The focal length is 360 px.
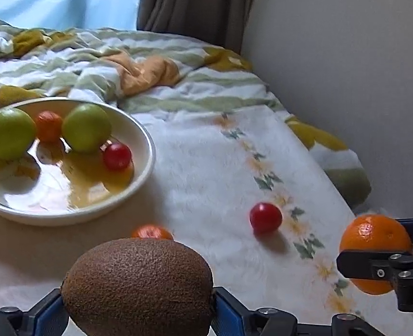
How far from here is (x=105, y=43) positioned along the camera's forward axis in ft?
3.43

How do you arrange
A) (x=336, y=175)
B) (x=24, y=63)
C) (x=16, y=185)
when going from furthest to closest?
1. (x=24, y=63)
2. (x=336, y=175)
3. (x=16, y=185)

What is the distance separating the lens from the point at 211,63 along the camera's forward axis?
1137 mm

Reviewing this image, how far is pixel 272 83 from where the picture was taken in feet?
4.23

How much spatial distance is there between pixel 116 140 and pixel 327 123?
32.19 inches

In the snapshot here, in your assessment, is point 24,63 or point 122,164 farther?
point 24,63

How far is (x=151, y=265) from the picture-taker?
0.12 meters

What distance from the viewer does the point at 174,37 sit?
131.0cm

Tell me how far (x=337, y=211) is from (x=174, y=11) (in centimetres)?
123.8

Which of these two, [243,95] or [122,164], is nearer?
[122,164]

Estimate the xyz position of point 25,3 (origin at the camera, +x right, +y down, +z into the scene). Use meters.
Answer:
(-0.709, -0.717, 1.241)

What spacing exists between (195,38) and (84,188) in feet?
4.27

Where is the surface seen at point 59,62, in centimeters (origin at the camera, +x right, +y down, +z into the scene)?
(-40.3, -31.0, 92.7)

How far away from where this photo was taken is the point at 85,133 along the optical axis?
339mm

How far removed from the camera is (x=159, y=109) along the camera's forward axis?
2.831ft

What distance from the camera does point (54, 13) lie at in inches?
52.12

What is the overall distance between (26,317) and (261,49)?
1361mm
